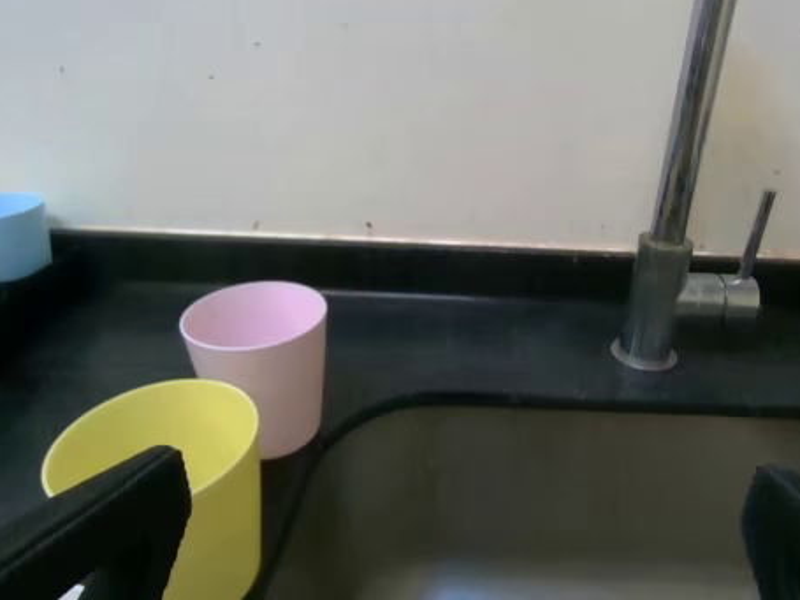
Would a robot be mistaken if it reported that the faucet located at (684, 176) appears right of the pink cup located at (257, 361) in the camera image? No
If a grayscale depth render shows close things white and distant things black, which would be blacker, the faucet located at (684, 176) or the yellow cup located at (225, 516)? The faucet
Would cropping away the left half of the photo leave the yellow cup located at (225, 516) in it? No
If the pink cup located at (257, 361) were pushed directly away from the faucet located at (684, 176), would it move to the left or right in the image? Left
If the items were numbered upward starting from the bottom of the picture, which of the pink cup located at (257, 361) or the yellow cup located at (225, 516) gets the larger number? The pink cup
